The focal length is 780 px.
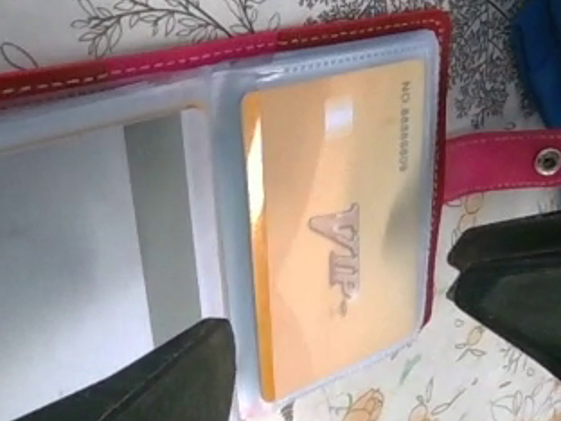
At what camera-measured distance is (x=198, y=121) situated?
0.549 feet

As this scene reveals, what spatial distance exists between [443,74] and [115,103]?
10.4cm

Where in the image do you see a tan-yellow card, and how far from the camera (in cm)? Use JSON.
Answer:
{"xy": [338, 222], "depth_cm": 20.1}

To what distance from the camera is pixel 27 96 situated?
0.501ft

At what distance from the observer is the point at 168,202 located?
169 millimetres

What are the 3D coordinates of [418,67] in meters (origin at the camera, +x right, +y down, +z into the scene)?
(0.036, -0.037, 0.197)

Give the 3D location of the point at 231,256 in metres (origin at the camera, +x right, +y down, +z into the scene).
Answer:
(-0.011, 0.011, 0.184)

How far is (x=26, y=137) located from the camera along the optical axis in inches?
5.71

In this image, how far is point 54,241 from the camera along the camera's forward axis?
15.4 centimetres

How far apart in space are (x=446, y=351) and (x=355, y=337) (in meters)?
0.072

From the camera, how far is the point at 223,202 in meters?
0.177

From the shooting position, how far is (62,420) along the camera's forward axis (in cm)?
9.8

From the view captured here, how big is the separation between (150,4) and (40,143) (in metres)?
0.039

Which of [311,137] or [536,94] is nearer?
[311,137]

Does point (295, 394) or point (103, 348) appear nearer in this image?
point (103, 348)

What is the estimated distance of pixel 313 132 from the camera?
0.609 ft

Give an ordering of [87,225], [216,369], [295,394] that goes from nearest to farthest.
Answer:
1. [216,369]
2. [87,225]
3. [295,394]

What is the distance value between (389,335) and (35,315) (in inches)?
4.21
